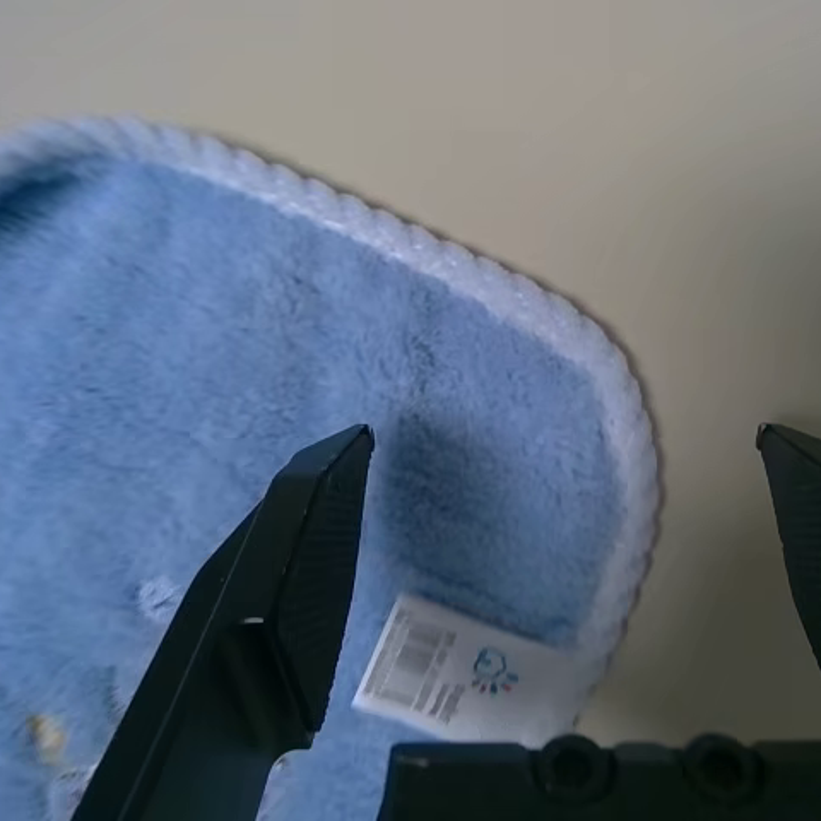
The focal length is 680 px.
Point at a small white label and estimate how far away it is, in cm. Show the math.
Pixel: (467, 669)
Endpoints: (374, 649), (574, 718)
Apparent span = √((574 − 374)² + (718 − 649)²) = 212 px
Physical span ≈ 4.5 cm
Depth = focal length × physical span / apparent span = 680 × 4.5 / 212 = 14.4 cm
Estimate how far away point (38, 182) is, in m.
0.147
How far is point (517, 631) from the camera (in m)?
0.143
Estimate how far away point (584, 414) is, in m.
0.144
